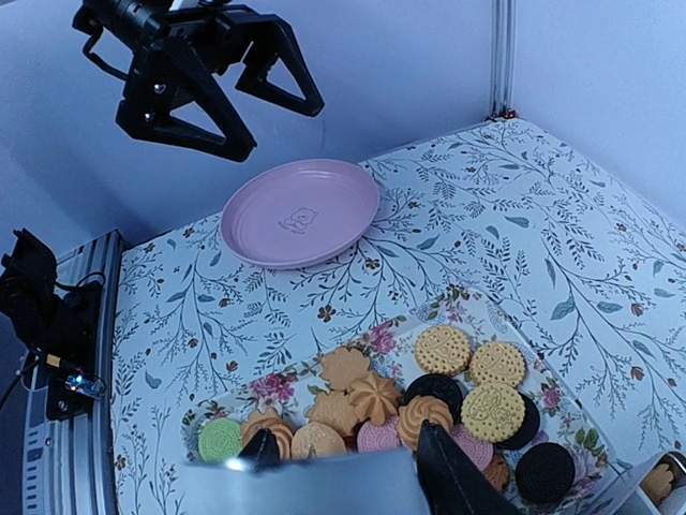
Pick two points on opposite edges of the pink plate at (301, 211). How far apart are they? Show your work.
True span ≈ 19.4 cm
Edge pixels: (221, 230), (378, 198)
Span in the image = √((378 - 221)² + (230 - 198)²) = 160 px
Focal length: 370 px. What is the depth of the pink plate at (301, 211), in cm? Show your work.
Depth = focal length × true span / span in the image = 370 × 19.4 / 160 = 44.9 cm
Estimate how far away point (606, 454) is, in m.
0.195
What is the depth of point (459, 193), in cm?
44.8
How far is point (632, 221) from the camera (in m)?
0.366
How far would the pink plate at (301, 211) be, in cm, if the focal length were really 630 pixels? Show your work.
Depth = focal length × true span / span in the image = 630 × 19.4 / 160 = 76.4 cm
